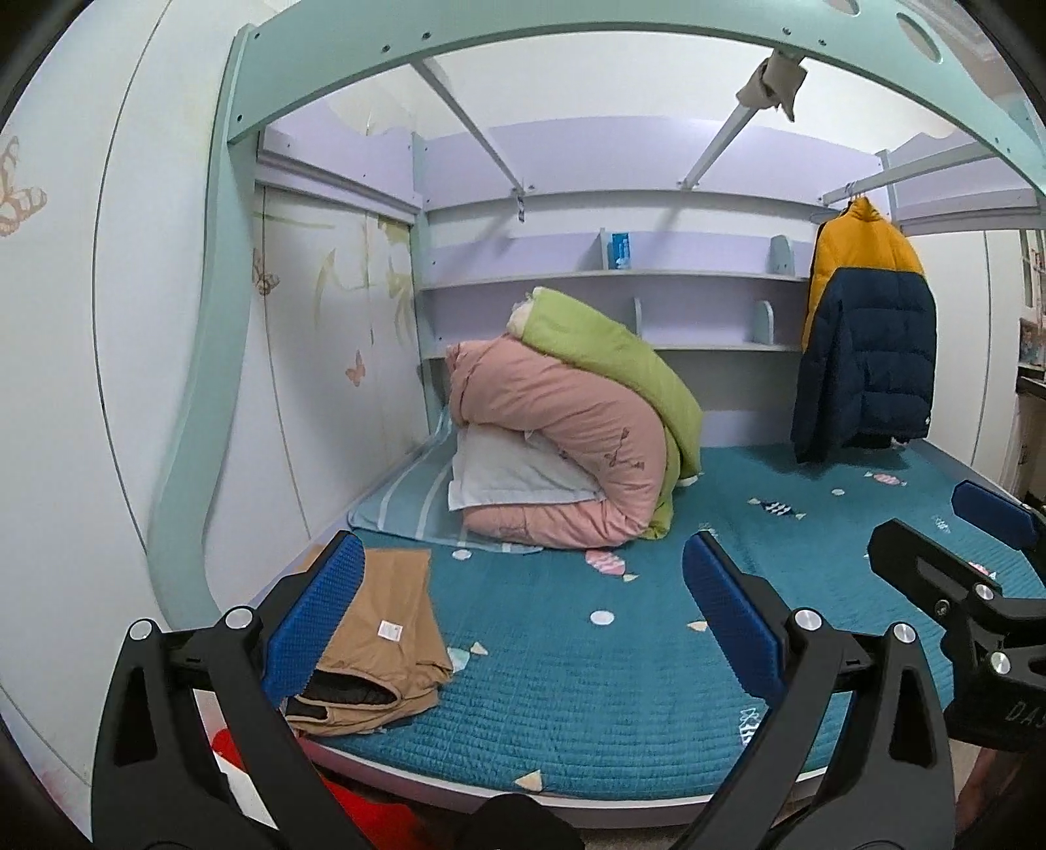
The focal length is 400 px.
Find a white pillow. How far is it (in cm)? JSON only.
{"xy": [510, 476], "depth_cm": 91.3}
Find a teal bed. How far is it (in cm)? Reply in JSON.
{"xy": [588, 686], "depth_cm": 53.7}
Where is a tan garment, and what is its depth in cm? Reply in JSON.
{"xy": [379, 641], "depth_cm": 47.6}
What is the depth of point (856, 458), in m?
1.11
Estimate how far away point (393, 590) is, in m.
0.55
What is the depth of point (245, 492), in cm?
63.6
